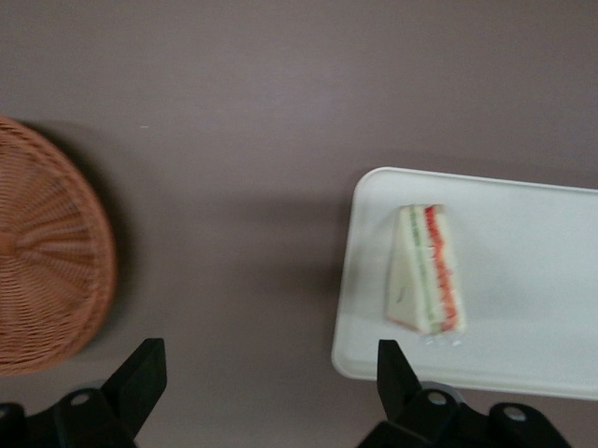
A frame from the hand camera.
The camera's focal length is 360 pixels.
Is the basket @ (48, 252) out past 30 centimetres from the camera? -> yes
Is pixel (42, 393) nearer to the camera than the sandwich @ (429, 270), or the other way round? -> the sandwich @ (429, 270)
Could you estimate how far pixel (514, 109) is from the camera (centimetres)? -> 39.2 centimetres
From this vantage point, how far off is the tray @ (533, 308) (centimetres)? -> 44.2 centimetres
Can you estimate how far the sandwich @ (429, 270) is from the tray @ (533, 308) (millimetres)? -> 183 millimetres
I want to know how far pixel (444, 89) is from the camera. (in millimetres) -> 388 millimetres
